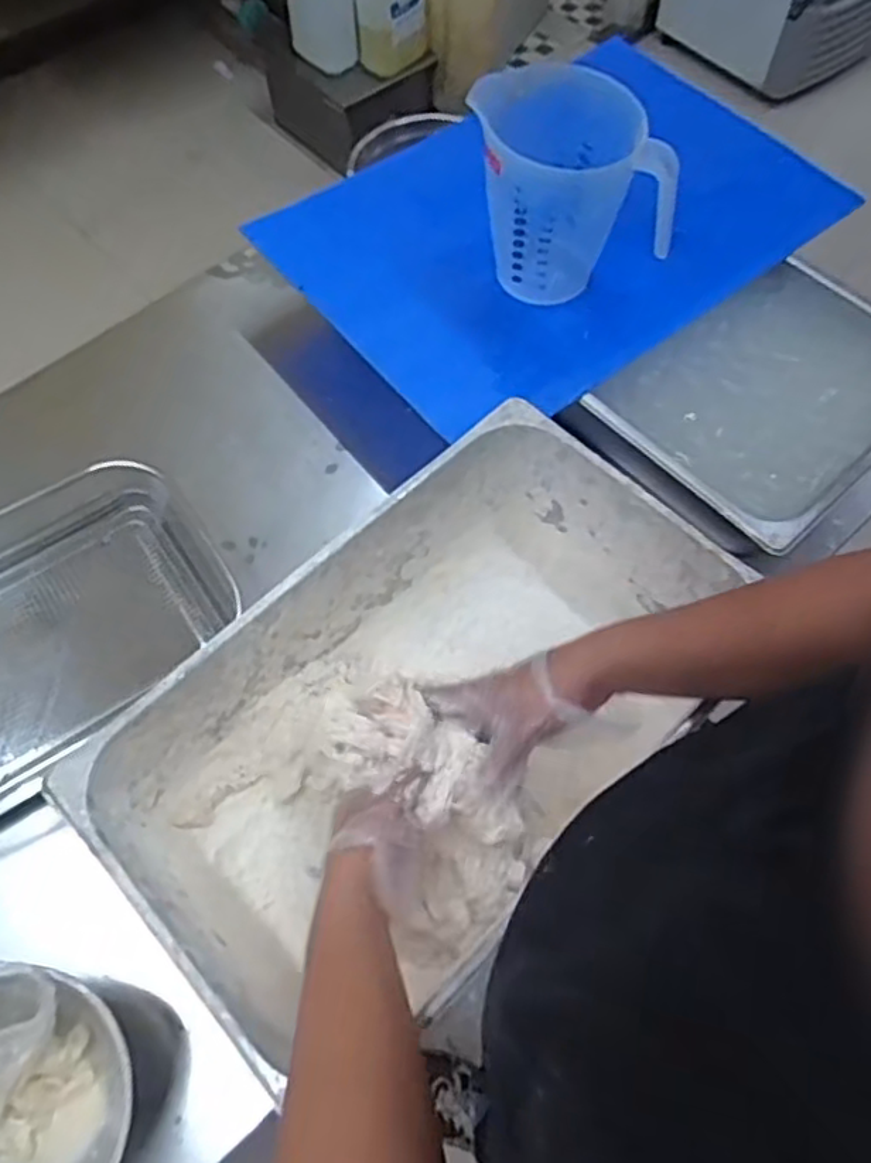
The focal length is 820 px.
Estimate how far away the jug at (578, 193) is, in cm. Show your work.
Edge pixels: (553, 61), (553, 305)
Actual span ≈ 25.0 cm
Span in the image = 305 − 61 = 244 px
Depth = focal length × actual span / span in the image = 820 × 25.0 / 244 = 84.0 cm
